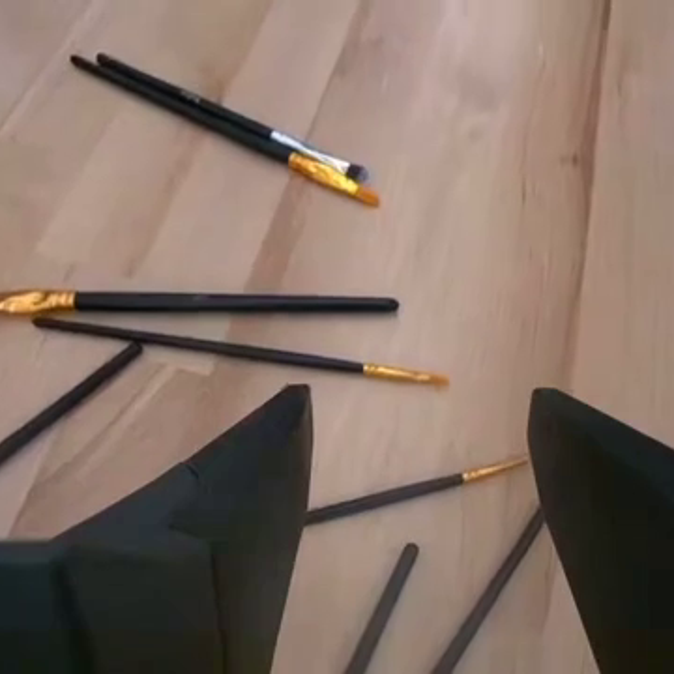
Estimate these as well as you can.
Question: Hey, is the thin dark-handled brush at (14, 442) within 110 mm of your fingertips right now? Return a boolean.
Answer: false

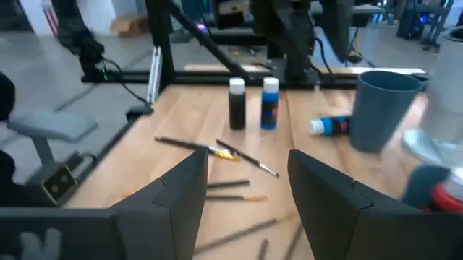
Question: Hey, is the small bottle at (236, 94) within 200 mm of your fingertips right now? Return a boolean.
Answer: false

